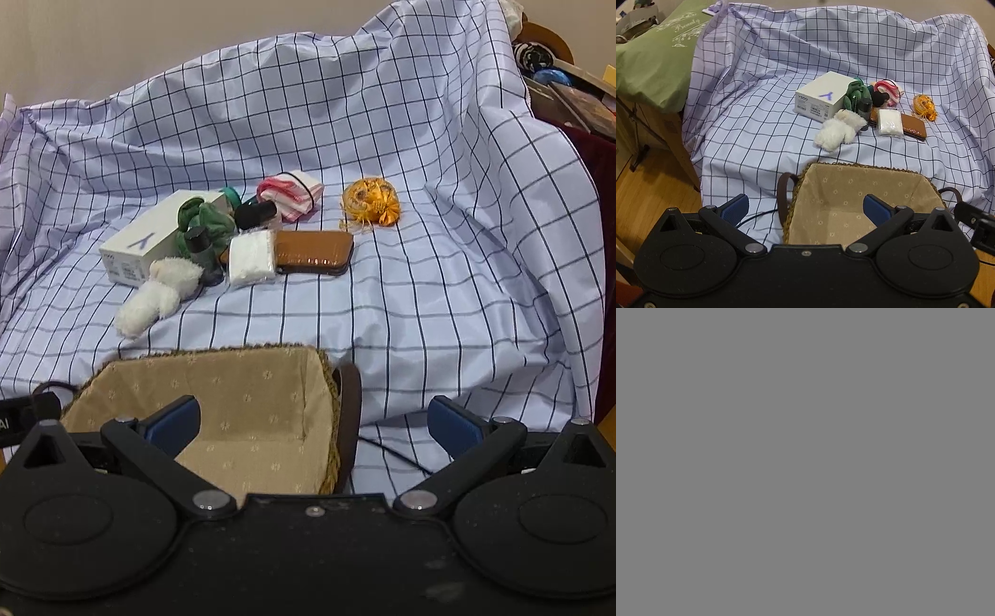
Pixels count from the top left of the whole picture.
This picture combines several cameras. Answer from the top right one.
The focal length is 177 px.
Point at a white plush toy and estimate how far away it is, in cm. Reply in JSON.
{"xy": [839, 131], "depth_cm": 32.3}
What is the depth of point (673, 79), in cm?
27.1
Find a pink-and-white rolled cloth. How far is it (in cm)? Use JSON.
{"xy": [888, 91], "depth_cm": 43.7}
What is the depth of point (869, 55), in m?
0.50
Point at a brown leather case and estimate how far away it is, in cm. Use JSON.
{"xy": [914, 127], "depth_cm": 35.6}
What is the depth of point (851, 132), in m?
0.33
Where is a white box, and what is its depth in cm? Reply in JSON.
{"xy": [822, 96], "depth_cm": 35.9}
